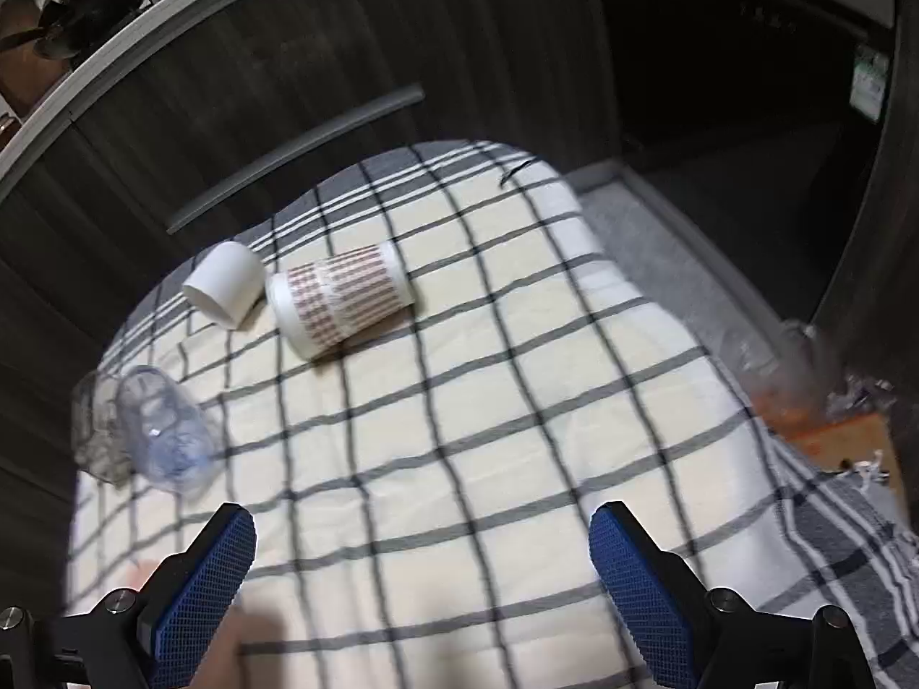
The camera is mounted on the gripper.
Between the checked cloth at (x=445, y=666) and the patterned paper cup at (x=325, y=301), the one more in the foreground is the checked cloth.
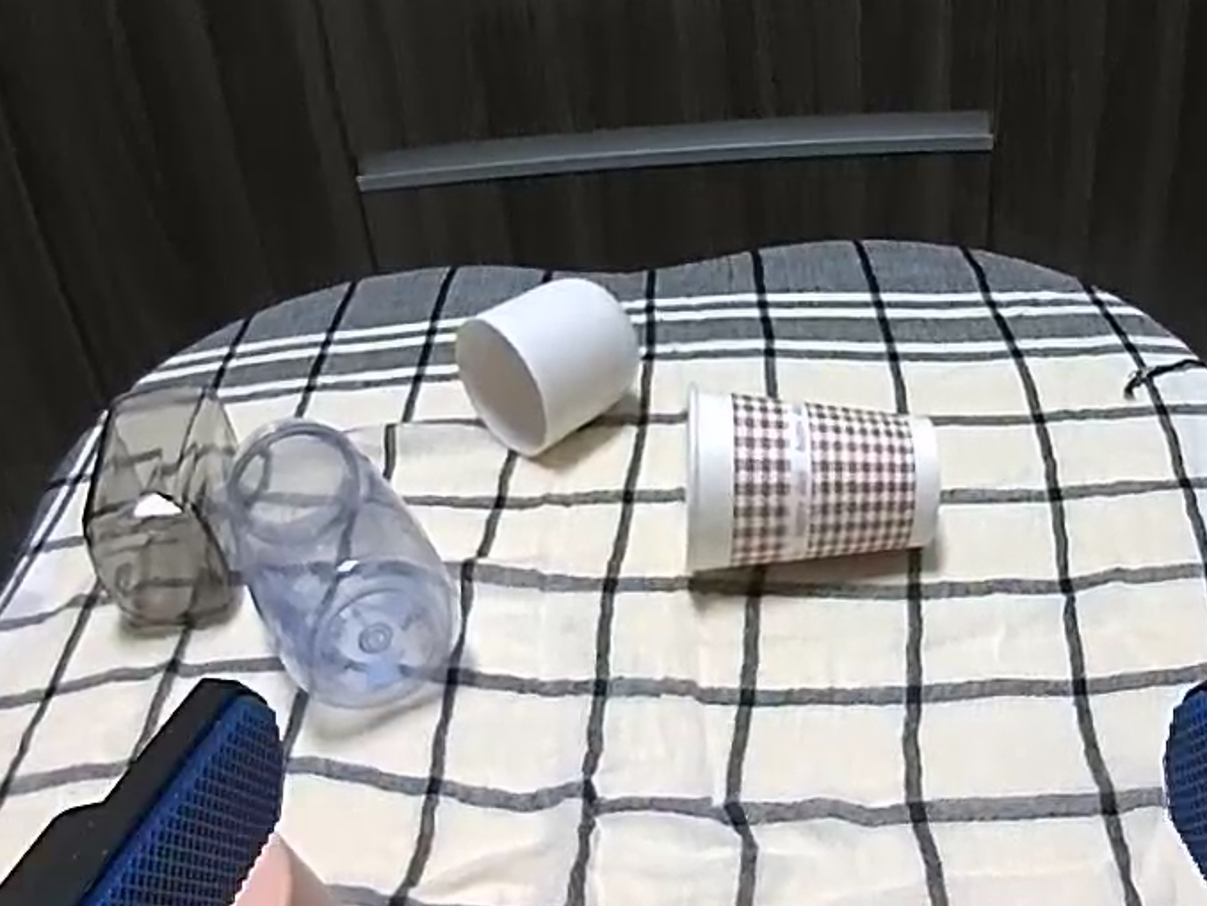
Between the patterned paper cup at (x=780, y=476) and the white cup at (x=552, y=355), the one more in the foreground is the patterned paper cup.
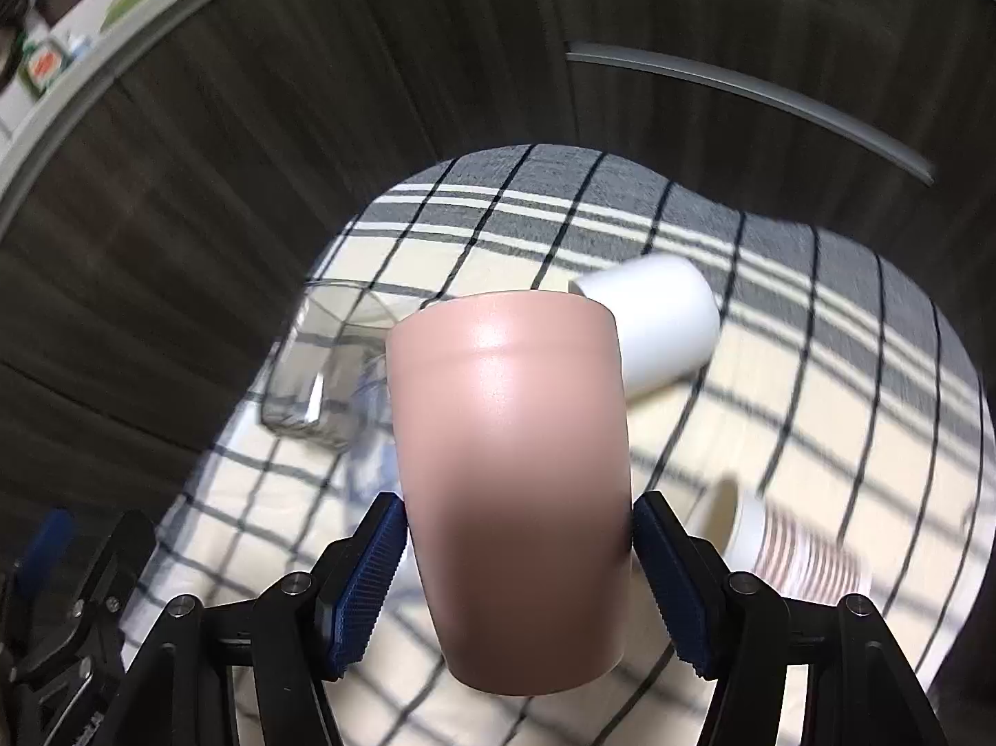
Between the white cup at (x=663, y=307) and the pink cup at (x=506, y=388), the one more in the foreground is the pink cup.
